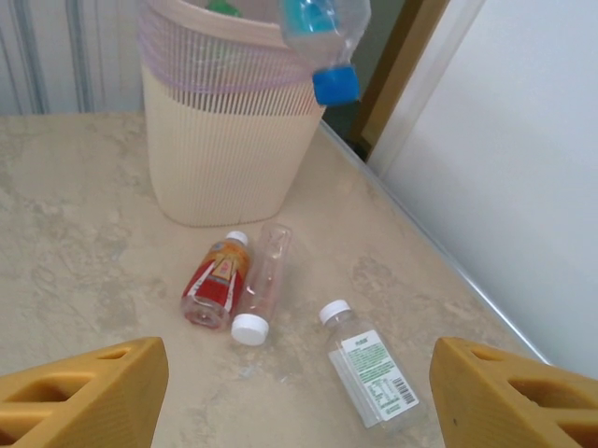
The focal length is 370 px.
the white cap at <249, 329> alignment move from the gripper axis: 0.05 meters left, 0.21 meters down.
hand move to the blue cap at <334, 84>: 0.02 meters right, 0.04 meters up, 0.19 meters forward.
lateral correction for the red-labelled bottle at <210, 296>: Left.
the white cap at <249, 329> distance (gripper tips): 0.32 meters.
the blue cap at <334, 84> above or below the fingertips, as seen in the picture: Above.
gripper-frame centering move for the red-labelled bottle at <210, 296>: 0.10 meters left, 0.18 meters down.
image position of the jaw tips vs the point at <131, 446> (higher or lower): Higher.
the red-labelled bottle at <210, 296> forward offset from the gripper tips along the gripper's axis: 0.25 meters.
